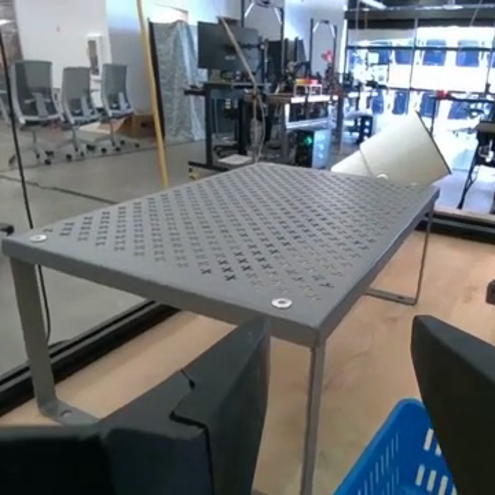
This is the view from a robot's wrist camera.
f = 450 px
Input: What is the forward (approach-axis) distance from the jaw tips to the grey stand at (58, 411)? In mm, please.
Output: About 166 millimetres.
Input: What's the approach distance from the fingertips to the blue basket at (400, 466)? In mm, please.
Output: About 111 millimetres.
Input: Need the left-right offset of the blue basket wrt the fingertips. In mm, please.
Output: Right 49 millimetres.
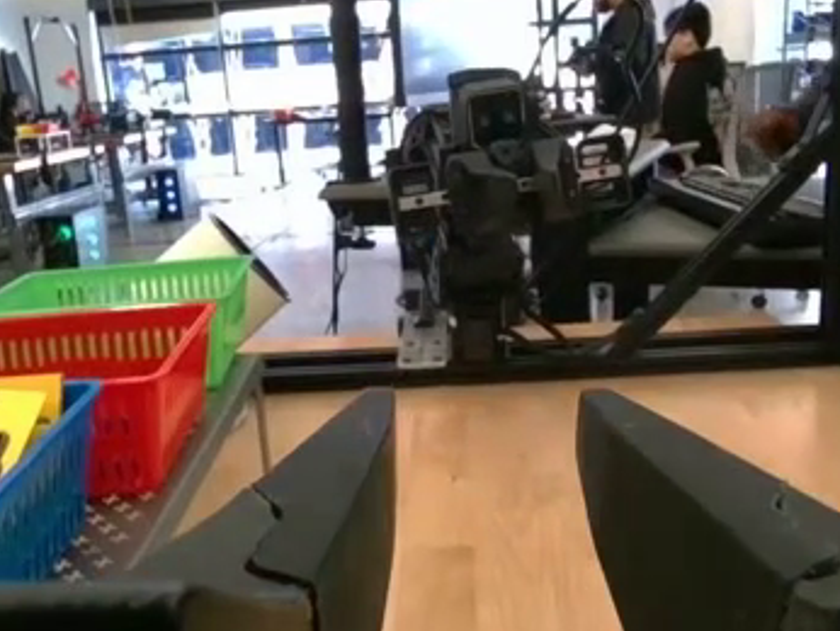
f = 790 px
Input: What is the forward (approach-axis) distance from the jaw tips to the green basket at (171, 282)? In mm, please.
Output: About 381 millimetres.
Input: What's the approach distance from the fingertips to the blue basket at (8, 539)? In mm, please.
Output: About 105 millimetres.
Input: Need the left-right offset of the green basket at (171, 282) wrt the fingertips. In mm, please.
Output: Left 170 millimetres.
